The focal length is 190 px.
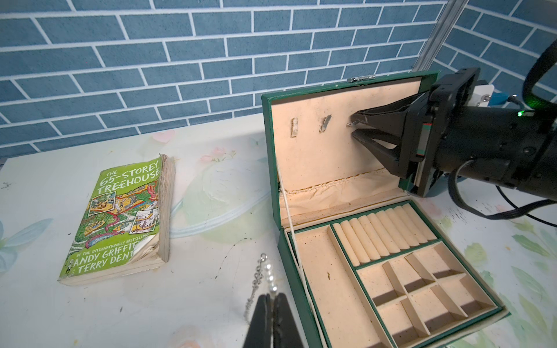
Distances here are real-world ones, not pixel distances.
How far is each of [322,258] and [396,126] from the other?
0.17 meters

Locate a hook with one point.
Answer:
(351,123)

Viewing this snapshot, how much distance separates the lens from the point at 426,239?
0.28 metres

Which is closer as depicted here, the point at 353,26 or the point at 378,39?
the point at 353,26

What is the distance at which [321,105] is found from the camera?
21.9 cm

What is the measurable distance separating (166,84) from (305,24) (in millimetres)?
352

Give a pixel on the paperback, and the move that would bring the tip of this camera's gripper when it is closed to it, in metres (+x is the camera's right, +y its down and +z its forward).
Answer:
(120,220), offset (-0.237, -0.001, 0.209)

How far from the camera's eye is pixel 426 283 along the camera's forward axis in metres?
0.25

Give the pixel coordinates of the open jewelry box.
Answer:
(285, 250)

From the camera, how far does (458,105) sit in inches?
6.18

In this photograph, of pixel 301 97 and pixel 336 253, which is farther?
pixel 336 253

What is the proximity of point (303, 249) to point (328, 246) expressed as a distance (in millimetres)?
37

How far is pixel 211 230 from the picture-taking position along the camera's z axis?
0.34 metres

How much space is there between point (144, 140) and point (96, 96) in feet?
0.38

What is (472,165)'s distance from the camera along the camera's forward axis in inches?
5.77

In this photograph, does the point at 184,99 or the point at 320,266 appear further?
the point at 184,99

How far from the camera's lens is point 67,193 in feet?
1.21

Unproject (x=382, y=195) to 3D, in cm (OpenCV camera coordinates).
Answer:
(18.0, 1.3, 31.7)

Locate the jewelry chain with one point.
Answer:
(258, 278)

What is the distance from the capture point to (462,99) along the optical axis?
0.523 feet

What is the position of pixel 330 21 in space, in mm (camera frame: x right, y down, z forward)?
(145, -381, 480)

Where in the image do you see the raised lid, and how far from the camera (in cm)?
(316, 156), 25.3 cm
